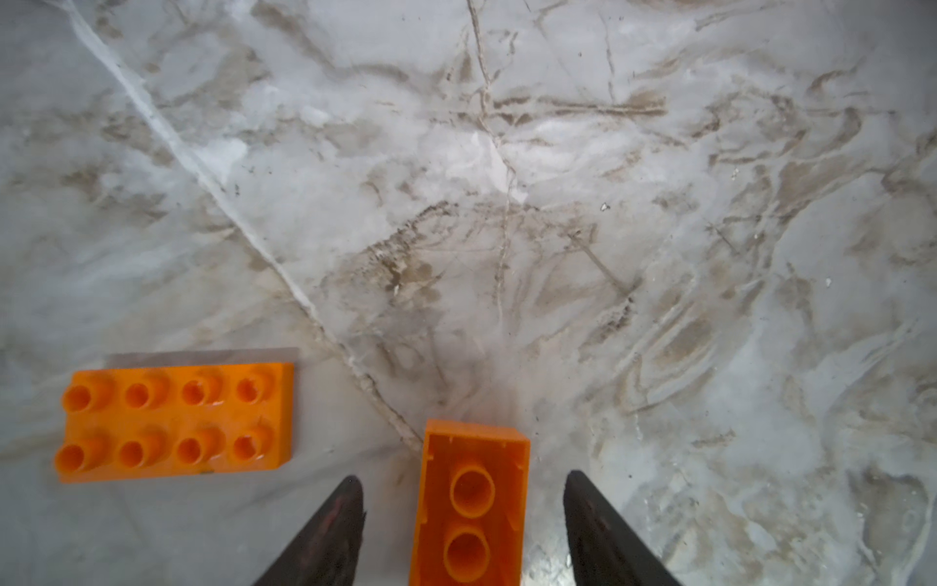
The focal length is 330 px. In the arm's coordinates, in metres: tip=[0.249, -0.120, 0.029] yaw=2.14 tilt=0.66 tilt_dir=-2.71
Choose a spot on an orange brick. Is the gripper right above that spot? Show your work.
Orange brick: pixel (177, 420)
Spot straight below the gripper: (459, 497)
Offset right in the image ~ -0.087 m
Offset up in the image ~ 0.020 m
Image right, in the arm's axes = (cos(yaw), sin(yaw)) = (cos(2.14), sin(2.14)) = (-0.539, 0.842)
Image up, in the arm's axes = (-sin(yaw), cos(yaw)) = (-0.842, -0.539)
Move = offset right * image right + offset up * image up = -0.087 * (-0.539, 0.842) + 0.020 * (-0.842, -0.539) = (0.030, -0.084) m
Target = tip + move = (0.249, -0.120) + (0.030, -0.084) = (0.279, -0.204) m
Distance to move = sqrt(0.030**2 + (-0.084)**2) = 0.089 m
Lined up (within 0.02 m)? 0.089 >= 0.02, so no
